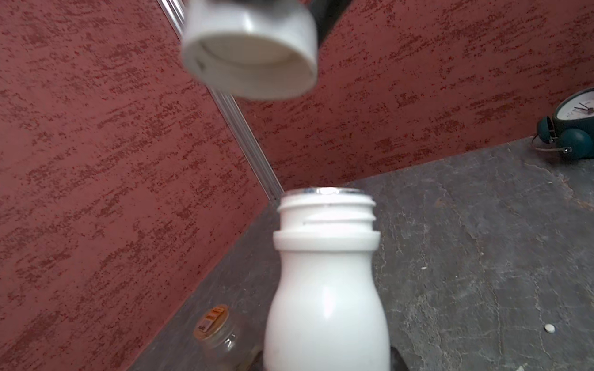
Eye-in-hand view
* **the surface at (397,162)-the small white bottle at (325,300) closer to camera:** small white bottle at (325,300)
* **the small white bottle at (325,300) to the surface at (397,162) dist (mm):** 632
* **the surface at (16,206) distance to camera (mm):** 442
* **the surface at (262,119) camera distance (mm):** 768
* **the surface at (454,364) camera distance (mm):** 235
* **the surface at (219,298) depth estimate (mm):** 514
